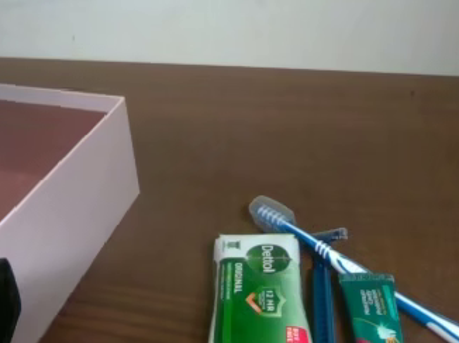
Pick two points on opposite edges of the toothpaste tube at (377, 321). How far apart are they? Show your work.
Physical size ~ 2.7 cm
Edges: (352, 326), (399, 318)
Size in pixels = sqrt((399 - 352)**2 + (326 - 318)**2) = 48 px
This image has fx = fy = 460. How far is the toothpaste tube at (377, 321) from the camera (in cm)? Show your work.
Depth = focal length * physical size / size in pixels = 460 * 2.7 / 48 = 25.9 cm
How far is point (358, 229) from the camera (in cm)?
35.2
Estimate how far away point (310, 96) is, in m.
0.556
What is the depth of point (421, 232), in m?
0.347
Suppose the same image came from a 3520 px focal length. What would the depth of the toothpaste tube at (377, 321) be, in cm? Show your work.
Depth = focal length * physical size / size in pixels = 3520 * 2.7 / 48 = 198.0 cm
